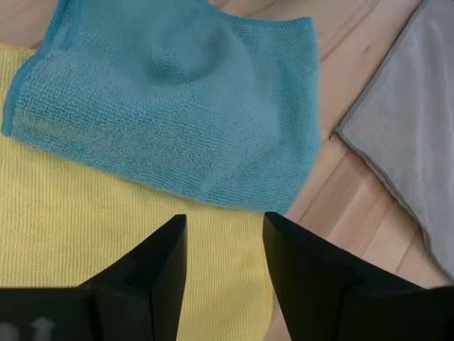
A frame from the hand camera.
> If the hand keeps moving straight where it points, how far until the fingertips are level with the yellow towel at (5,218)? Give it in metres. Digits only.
0.061
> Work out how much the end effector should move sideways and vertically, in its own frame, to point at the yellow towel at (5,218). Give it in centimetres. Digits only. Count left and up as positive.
+12.2, -3.0
